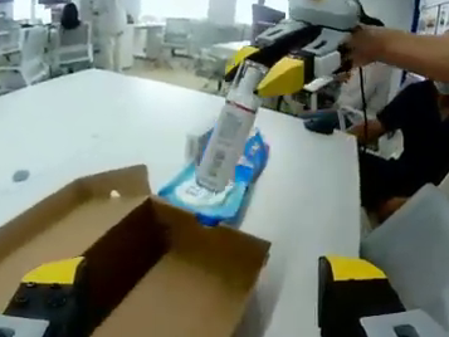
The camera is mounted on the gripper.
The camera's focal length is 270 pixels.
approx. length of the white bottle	11.6 centimeters
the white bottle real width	2.9 centimeters
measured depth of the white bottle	21.9 centimeters
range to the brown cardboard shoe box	30.3 centimeters
